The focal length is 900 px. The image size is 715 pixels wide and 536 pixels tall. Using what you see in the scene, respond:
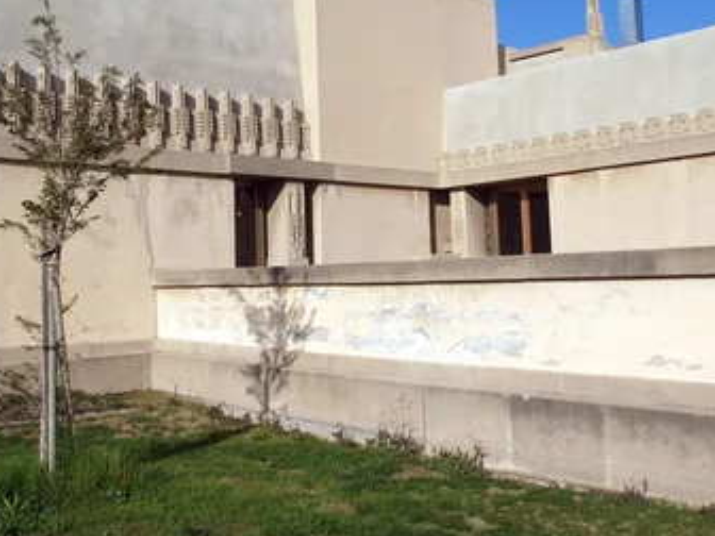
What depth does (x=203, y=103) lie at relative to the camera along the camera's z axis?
1535cm

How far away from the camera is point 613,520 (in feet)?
21.0

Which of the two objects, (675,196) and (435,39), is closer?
(675,196)

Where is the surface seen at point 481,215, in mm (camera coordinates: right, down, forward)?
(2683, -1141, 19532)

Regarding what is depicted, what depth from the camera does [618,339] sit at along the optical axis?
748 centimetres

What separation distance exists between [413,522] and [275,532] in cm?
98

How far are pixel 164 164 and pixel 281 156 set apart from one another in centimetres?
275

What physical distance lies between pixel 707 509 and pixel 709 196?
885 centimetres

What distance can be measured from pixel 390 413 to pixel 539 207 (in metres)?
11.4

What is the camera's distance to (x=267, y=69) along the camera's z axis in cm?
1664

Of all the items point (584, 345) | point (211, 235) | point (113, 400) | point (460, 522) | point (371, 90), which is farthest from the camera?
point (371, 90)

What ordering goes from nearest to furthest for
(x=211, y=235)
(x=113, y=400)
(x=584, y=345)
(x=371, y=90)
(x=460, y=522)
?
(x=460, y=522) → (x=584, y=345) → (x=113, y=400) → (x=211, y=235) → (x=371, y=90)

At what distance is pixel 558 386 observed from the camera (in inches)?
309

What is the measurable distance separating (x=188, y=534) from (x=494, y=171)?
1315cm

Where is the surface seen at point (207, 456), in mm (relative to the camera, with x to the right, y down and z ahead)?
(-1439, 1789, 8812)

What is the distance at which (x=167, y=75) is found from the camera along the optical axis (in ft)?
49.5

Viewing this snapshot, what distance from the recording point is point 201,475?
789 cm

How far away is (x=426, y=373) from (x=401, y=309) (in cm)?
77

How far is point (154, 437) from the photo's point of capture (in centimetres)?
988

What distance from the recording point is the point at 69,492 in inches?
272

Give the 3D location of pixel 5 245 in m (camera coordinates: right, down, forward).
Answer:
(-5.02, -0.32, 12.78)

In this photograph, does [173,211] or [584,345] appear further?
[173,211]

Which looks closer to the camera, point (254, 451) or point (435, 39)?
point (254, 451)
